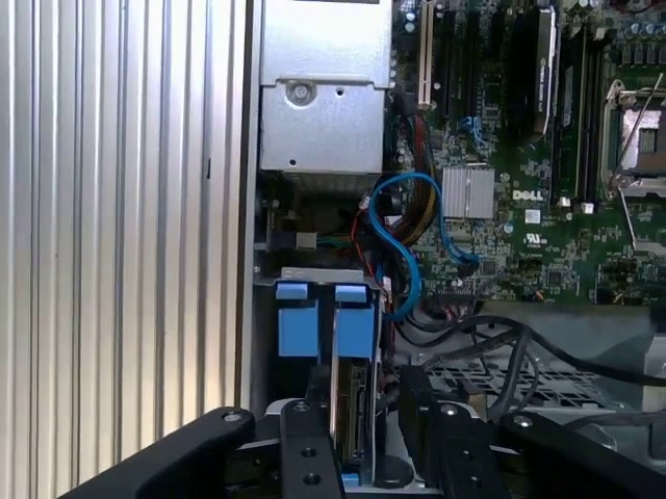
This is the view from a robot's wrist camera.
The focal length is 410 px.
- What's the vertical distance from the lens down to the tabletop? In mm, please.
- 374 millimeters.
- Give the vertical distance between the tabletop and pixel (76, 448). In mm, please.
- 0 millimeters.
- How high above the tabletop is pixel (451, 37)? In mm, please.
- 20 millimeters.
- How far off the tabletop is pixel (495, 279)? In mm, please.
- 18 millimeters.
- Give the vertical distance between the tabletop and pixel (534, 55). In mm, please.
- 80 millimeters.
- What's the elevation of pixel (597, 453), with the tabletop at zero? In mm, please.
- 282 millimeters.
